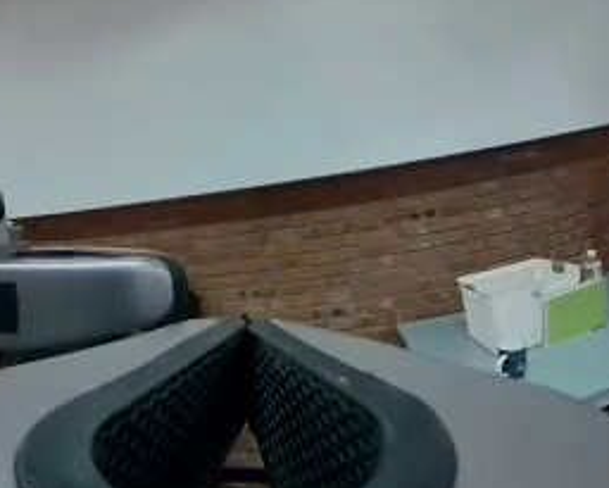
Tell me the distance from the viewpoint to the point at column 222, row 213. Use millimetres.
1622 mm
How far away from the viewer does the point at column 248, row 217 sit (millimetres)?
1621 mm
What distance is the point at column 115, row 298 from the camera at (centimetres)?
11.5 cm
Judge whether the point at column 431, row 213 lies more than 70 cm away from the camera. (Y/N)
Y
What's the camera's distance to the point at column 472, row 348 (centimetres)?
125.7 cm
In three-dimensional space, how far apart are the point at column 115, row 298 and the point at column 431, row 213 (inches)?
63.5 in
